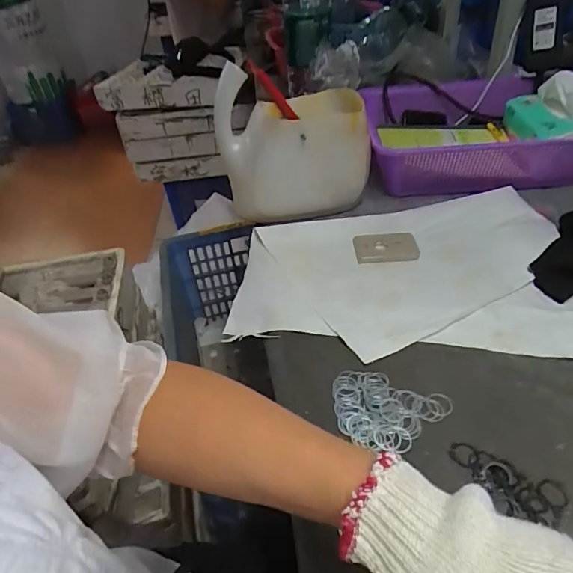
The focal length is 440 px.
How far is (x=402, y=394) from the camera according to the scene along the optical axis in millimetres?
402

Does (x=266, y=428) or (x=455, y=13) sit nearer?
(x=266, y=428)

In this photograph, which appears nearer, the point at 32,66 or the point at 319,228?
the point at 319,228

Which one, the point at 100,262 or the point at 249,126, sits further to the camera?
the point at 100,262

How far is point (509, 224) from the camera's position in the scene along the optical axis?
0.564 m

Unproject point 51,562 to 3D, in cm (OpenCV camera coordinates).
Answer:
(-10.4, 12.2, 19.6)

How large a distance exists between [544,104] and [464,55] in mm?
305

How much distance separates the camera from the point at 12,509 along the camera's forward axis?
0.207m

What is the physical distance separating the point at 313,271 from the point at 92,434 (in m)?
0.336

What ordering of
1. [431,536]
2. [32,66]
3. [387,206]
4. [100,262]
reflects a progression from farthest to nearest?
[32,66] > [100,262] > [387,206] > [431,536]

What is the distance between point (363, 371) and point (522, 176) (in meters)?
0.398

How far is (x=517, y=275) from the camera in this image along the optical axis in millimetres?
508

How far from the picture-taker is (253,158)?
58.7 cm

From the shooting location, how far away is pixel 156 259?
39.61 inches

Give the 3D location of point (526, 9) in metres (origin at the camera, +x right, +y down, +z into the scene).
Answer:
(0.379, -0.437, 0.699)

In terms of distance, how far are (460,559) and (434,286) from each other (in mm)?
356

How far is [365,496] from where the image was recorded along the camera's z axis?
217mm

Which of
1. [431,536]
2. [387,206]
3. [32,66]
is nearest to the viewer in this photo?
[431,536]

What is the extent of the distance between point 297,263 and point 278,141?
155 mm

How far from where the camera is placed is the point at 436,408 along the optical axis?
1.273 feet

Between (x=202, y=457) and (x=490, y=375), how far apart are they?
0.280m

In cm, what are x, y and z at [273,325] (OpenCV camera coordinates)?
(-1.4, 4.2, 47.4)

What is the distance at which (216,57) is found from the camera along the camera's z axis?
1.649 metres
